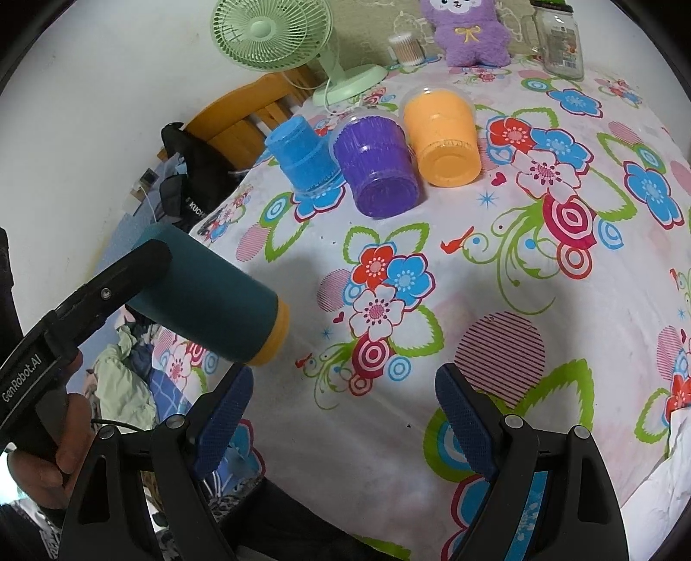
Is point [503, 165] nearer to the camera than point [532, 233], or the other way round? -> point [532, 233]
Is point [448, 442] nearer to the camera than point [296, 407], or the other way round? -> point [448, 442]
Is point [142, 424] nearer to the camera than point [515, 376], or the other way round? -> point [515, 376]
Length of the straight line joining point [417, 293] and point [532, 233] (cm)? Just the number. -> 10.1
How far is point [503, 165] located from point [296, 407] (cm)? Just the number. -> 27.4
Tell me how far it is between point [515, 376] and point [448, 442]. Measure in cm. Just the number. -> 5.6
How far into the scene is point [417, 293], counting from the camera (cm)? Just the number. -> 18.3
